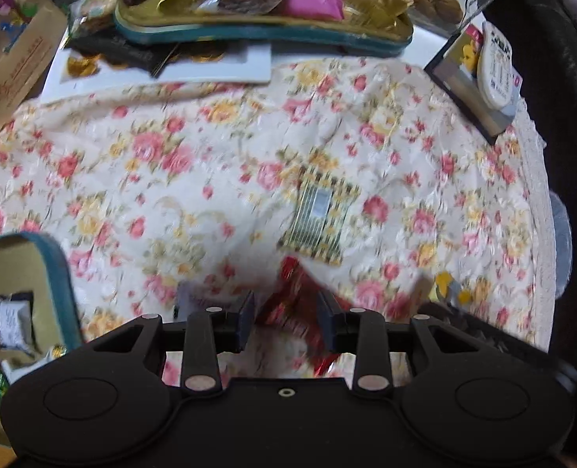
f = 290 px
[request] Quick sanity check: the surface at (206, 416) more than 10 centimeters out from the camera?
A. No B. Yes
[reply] A
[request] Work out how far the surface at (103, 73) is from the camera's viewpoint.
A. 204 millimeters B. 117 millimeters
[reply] A
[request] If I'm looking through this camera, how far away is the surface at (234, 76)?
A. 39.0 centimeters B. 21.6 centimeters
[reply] B
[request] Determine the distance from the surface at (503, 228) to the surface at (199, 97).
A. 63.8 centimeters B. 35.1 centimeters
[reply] B
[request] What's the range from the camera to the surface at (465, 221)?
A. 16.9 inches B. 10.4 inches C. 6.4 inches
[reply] B
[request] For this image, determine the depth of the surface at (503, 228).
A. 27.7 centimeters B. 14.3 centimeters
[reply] A
